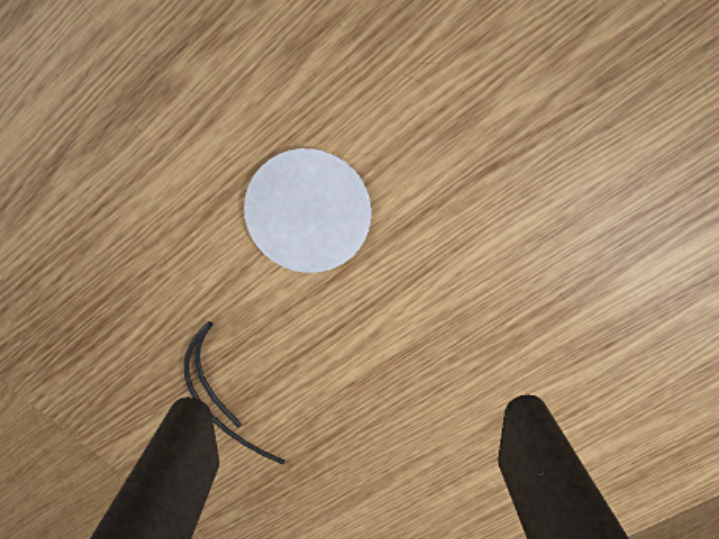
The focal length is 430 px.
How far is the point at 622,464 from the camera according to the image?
1.388ft

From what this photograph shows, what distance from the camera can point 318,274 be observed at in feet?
1.130

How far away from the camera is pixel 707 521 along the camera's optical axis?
4.445 feet

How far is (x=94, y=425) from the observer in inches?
15.70

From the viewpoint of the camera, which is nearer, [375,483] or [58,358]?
[58,358]

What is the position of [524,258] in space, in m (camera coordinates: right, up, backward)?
(0.131, 0.009, -0.341)

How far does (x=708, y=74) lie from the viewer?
293 mm

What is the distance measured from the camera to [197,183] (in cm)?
31.6

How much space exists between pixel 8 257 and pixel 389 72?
0.326m

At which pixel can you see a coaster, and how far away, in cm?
(307, 210), 32.1 cm

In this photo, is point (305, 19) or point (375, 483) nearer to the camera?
point (305, 19)

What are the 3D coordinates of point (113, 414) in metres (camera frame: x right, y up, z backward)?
(-0.228, -0.135, -0.394)

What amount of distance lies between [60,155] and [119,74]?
76mm

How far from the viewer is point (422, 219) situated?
0.328 meters

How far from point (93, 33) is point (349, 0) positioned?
16.9 centimetres

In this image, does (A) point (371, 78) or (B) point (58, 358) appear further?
(B) point (58, 358)

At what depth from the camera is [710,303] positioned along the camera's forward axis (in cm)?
35.8

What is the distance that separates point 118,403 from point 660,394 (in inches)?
19.55
